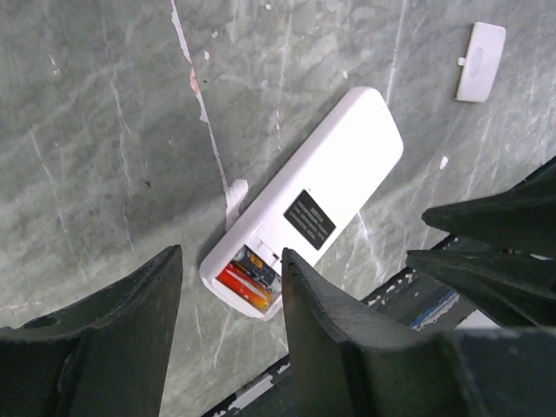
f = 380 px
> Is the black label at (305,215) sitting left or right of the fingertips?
right
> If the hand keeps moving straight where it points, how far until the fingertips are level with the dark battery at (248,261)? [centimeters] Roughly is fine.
~2 centimeters
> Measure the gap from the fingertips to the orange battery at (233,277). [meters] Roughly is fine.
~0.04 meters
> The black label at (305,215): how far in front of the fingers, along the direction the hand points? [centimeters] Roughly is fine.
~4 centimeters
